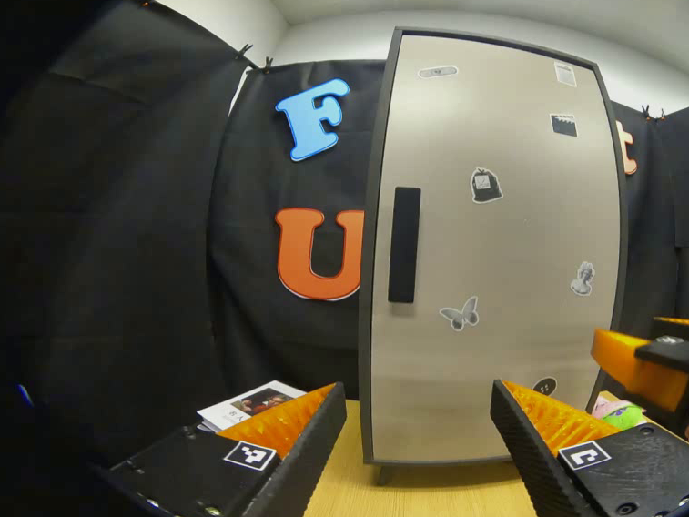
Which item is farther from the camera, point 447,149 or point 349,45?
point 349,45

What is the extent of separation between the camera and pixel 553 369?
293 mm

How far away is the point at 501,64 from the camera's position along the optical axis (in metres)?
0.302

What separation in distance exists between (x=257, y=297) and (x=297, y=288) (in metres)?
0.142

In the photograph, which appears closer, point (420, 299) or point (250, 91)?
point (420, 299)

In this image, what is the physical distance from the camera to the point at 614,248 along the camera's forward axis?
27.1 centimetres

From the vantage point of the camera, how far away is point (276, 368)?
88.2cm

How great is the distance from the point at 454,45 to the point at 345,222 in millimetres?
601

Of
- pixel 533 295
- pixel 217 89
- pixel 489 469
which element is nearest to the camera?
pixel 533 295

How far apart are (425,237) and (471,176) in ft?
0.344

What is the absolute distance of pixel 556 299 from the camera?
29.3cm

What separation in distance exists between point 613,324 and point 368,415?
0.385m

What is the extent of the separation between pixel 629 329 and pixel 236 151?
1.586 m

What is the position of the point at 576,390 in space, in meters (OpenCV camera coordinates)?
(0.321, 0.230, 0.283)

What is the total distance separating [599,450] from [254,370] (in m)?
0.998

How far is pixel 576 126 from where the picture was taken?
279 millimetres

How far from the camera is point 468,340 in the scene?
0.318 m

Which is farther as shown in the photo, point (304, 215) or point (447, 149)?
point (304, 215)

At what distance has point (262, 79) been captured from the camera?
3.124ft

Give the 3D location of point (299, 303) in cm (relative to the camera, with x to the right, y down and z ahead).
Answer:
(-13.7, 14.9, 85.4)

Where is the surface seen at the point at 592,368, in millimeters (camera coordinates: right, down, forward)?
(342, 189, 278)

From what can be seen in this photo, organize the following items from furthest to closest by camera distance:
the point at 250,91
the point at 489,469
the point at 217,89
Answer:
1. the point at 250,91
2. the point at 217,89
3. the point at 489,469

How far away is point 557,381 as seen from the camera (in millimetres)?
291
